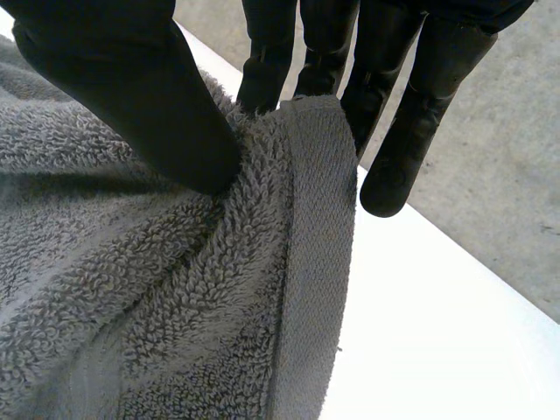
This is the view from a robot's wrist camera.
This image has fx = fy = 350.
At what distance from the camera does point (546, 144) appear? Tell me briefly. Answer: Point (546, 144) sits 502 mm from the camera.
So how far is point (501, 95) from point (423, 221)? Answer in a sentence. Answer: The direct distance between point (501, 95) and point (423, 221) works out to 229 mm.
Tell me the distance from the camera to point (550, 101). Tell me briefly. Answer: The photo places point (550, 101) at a depth of 488 mm.
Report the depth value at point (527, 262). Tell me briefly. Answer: Point (527, 262) sits 552 mm from the camera.
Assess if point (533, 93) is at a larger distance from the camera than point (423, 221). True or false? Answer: False
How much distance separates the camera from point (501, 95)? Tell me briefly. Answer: The range from the camera to point (501, 95) is 518 mm.
